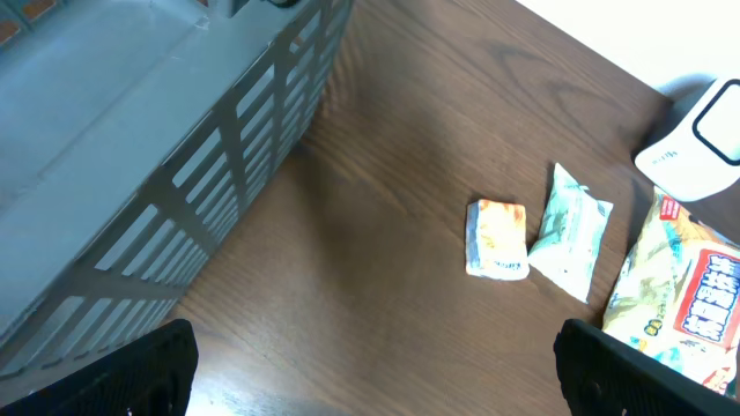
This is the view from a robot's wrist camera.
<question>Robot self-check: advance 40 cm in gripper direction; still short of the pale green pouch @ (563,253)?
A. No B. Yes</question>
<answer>A</answer>
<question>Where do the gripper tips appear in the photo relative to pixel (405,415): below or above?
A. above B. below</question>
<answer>A</answer>
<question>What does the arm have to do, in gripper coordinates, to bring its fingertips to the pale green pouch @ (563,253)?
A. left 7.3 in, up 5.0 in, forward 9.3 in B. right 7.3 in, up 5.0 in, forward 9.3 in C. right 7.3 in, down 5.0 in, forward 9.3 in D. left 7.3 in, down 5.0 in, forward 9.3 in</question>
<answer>C</answer>
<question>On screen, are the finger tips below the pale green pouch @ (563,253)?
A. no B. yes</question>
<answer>B</answer>
